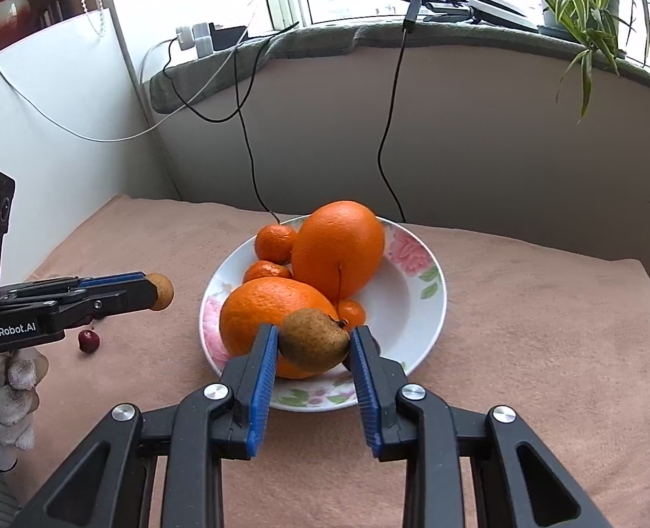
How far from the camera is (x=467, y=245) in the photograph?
26.8 cm

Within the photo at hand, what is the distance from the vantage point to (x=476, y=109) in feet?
1.011

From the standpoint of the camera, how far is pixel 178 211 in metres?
0.403

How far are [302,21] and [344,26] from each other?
88.7 cm

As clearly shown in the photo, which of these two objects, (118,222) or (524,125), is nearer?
(524,125)

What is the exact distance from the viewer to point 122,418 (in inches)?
2.37

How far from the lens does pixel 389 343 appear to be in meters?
0.197

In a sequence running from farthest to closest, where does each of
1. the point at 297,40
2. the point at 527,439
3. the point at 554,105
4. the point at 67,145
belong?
the point at 67,145 → the point at 297,40 → the point at 554,105 → the point at 527,439

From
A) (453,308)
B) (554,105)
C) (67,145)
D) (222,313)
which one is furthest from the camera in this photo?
(67,145)

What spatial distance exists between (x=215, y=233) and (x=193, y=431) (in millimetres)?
311

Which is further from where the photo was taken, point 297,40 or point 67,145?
point 67,145

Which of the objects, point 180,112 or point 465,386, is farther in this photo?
point 180,112

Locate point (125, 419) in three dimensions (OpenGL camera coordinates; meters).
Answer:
(-0.051, -0.041, -0.060)

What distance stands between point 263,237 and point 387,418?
0.193 metres

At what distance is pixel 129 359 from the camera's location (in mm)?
230

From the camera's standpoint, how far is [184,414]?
0.067 m

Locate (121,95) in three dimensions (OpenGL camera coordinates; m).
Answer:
(-0.408, 0.339, -0.450)

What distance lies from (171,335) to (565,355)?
32.5 centimetres

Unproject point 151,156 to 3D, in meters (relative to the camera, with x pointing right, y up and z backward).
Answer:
(-0.379, 0.236, -0.569)

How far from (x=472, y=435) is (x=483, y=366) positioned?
13.9 cm

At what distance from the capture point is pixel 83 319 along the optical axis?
0.414ft

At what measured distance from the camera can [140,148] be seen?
535 millimetres

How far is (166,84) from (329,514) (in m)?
0.636
